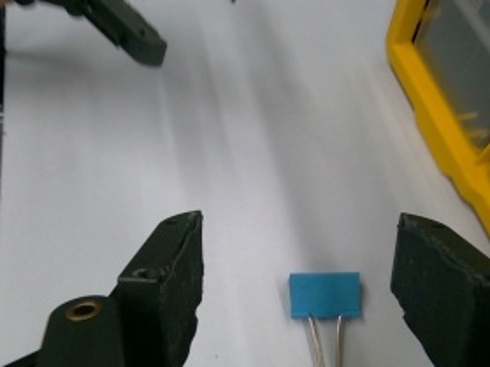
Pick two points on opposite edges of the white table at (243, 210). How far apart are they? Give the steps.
Real span ≈ 33.1 cm
Edges: (0, 210), (469, 210)
Apparent span = 469 − 0 = 469 px
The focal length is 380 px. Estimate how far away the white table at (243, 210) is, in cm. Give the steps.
Distance from the camera = focal length × real span / apparent span = 380 × 33.1 / 469 = 26.8 cm
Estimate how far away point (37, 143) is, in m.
0.296
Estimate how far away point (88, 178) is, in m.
0.282
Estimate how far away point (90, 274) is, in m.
0.248
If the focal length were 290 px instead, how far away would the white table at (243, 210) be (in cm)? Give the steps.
Distance from the camera = focal length × real span / apparent span = 290 × 33.1 / 469 = 20.5 cm
